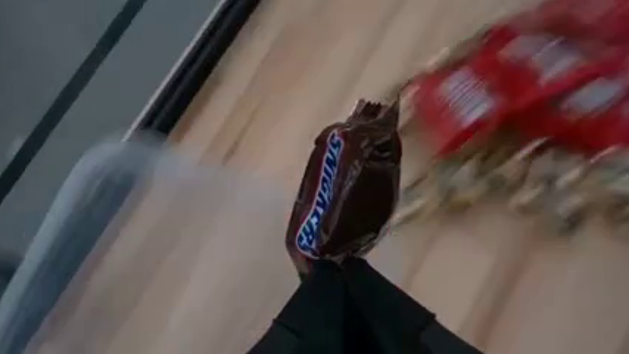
Does the spot at 349,255 appear deeper in the image than the spot at 612,241? True or false? -> false
the depth at the spot at 507,186 (cm)? Leave out the unit. -> 35.4
In the actual world, the spot at 612,241 is how far from the spot at 349,255 (cm)? Leave out the unit. -> 30.9
